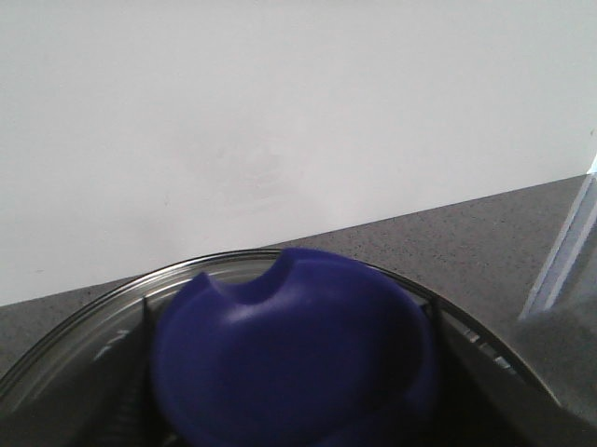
Question: Compared with the spot at pixel 475,39, is the spot at pixel 506,414 farther from the camera? Yes or no?
Answer: No.

Question: Compared with the spot at pixel 268,41, is the spot at pixel 404,190 farther from the camera? Yes or no?
Answer: Yes.

Question: Compared with the spot at pixel 522,201, is the spot at pixel 255,358 farther from the camera? Yes or no?
Answer: No.

Question: In three-dimensional space, how far apart are the spot at pixel 268,41 and the spot at pixel 475,39?
Answer: 20.8 cm.

Question: The spot at pixel 506,414 is how far from the spot at pixel 255,358?
Answer: 4.7 cm.

Question: For this image, determine the depth of the spot at pixel 433,372.
Answer: 9.1 cm.

Question: Between the spot at pixel 433,372 and the spot at pixel 404,190, how far is it?
Answer: 42.2 cm.

